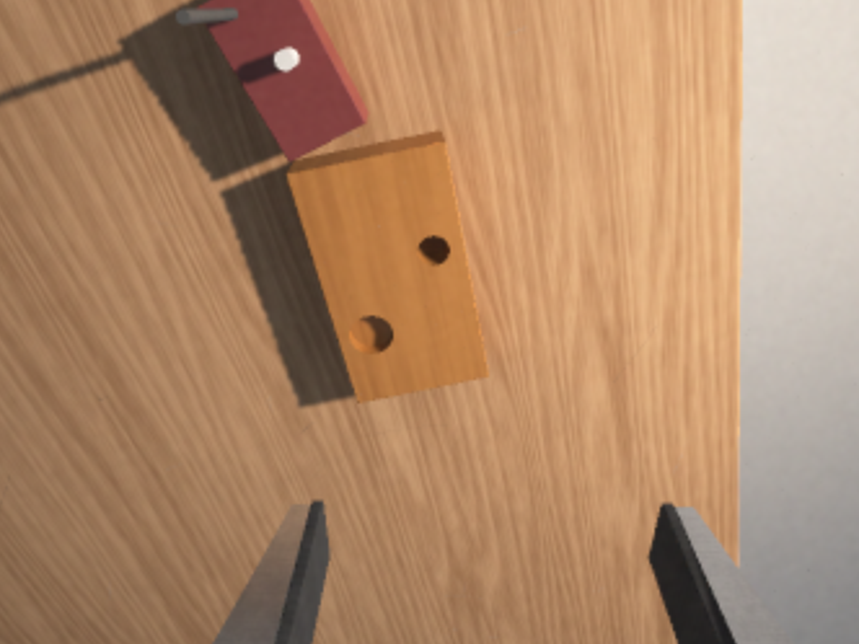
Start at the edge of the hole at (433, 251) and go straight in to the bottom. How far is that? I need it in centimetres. 1.5 centimeters
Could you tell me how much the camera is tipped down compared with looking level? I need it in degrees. 61°
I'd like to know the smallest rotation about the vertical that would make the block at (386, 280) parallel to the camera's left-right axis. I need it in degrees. 79°
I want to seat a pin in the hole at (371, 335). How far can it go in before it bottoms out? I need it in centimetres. 0.8 centimeters
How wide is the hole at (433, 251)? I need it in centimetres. 1.6 centimeters
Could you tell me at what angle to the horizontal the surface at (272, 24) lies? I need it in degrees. 0°
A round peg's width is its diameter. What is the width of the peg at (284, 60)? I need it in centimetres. 0.8 centimeters
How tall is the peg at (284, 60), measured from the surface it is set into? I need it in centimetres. 1.3 centimeters
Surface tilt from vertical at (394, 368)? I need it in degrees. 90°
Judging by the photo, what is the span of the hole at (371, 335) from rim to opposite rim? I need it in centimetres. 2.2 centimeters
